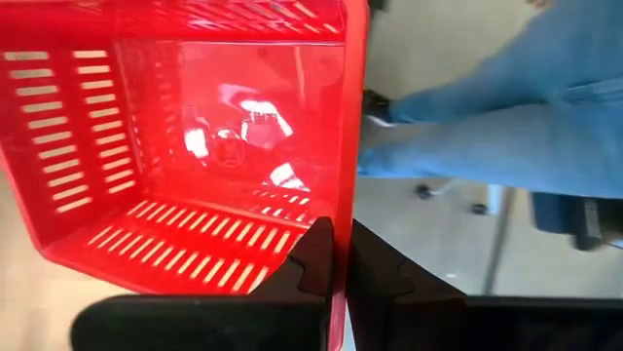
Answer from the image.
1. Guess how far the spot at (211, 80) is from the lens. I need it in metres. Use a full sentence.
The z-distance from the camera to the spot at (211, 80) is 0.208 m.
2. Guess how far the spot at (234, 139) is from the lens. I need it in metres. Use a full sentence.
The z-distance from the camera to the spot at (234, 139) is 0.218 m.
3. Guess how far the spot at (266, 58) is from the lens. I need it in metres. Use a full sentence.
The z-distance from the camera to the spot at (266, 58) is 0.194 m.
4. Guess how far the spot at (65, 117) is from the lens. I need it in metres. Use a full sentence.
The z-distance from the camera to the spot at (65, 117) is 0.190 m.
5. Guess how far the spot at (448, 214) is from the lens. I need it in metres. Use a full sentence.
The z-distance from the camera to the spot at (448, 214) is 1.156 m.
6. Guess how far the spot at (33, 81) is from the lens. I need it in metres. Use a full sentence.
The z-distance from the camera to the spot at (33, 81) is 0.173 m.
